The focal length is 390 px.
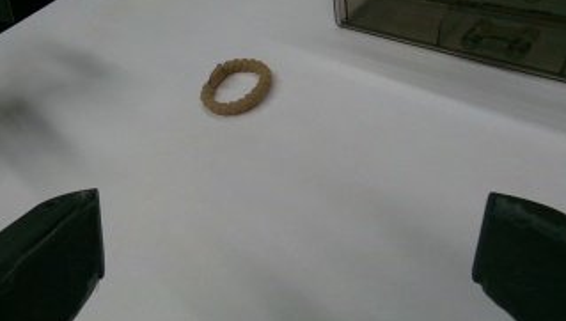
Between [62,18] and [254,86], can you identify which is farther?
[62,18]

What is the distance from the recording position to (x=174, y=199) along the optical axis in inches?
9.26

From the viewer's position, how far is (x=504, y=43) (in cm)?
23.7

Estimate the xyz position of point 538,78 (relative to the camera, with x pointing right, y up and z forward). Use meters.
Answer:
(0.147, 0.047, 0.237)

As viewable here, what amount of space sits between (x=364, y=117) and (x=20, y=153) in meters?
0.273

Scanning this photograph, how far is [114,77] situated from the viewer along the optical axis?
1.124 ft

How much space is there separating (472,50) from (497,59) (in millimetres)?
15

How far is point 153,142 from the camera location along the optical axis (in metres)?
0.273

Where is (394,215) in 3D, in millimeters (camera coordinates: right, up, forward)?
(56, -28, 199)

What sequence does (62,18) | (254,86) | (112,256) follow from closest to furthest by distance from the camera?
(112,256), (254,86), (62,18)

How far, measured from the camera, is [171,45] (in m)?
0.356

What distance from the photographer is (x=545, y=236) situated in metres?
0.076

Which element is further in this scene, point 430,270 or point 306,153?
point 306,153

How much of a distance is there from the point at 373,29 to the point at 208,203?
178mm

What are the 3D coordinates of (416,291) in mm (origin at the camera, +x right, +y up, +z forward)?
(58, -58, 173)

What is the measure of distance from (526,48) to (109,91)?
0.305 meters

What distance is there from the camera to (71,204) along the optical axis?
6.6 cm

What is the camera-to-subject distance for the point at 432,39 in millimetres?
269

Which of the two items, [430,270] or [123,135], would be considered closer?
[430,270]

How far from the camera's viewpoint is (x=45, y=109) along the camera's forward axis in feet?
1.094

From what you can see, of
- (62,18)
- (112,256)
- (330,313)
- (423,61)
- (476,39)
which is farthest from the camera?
(62,18)

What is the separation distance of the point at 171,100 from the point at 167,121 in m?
0.025

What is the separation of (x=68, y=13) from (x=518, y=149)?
498 millimetres
